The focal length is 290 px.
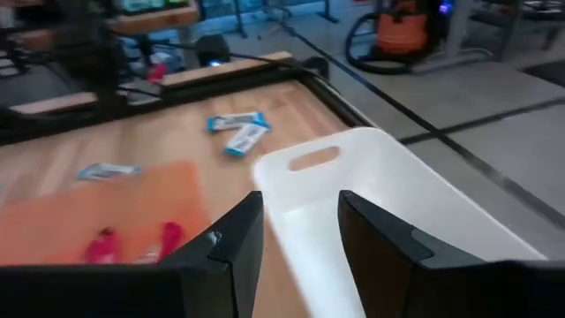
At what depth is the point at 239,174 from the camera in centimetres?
37.8

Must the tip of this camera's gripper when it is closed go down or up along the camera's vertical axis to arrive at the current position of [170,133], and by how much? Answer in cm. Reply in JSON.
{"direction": "up", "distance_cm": 5.7}

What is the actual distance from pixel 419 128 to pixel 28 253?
2030 mm

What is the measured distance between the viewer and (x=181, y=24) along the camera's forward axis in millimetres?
1455

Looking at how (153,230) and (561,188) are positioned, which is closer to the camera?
(153,230)

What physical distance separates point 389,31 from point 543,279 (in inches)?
118.94

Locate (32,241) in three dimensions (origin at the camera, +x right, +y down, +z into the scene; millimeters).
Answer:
(-247, 84, 281)

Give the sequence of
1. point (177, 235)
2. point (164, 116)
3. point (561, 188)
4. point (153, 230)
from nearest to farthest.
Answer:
point (177, 235), point (153, 230), point (164, 116), point (561, 188)

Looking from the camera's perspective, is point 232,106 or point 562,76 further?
point 562,76

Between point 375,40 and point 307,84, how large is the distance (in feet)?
8.89

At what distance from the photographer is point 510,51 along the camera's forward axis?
275.0cm

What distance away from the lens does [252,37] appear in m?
3.86

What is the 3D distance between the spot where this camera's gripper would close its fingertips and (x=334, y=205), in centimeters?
21.6

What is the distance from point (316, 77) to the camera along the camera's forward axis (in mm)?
568

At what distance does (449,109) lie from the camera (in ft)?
6.76

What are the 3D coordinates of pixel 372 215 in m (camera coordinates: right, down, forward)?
(0.027, 0.017, 0.084)

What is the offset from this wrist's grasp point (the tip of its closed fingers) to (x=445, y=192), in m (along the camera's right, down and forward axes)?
(0.118, 0.009, 0.114)

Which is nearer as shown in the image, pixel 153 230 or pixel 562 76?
pixel 153 230

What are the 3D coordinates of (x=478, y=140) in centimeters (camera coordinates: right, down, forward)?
(122.5, -9.8, 176.2)

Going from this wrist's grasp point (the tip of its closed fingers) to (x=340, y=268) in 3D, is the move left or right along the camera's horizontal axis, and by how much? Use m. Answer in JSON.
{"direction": "right", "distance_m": 0.042}

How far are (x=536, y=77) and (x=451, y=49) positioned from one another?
2.235 ft

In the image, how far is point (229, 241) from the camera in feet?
0.22

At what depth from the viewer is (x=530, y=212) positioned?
131.8 centimetres

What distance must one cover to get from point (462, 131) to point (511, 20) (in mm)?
1424

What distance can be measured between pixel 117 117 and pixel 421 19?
2.79 meters

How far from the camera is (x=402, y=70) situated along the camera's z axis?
8.535 feet

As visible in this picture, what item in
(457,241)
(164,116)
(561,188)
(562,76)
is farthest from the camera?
(562,76)
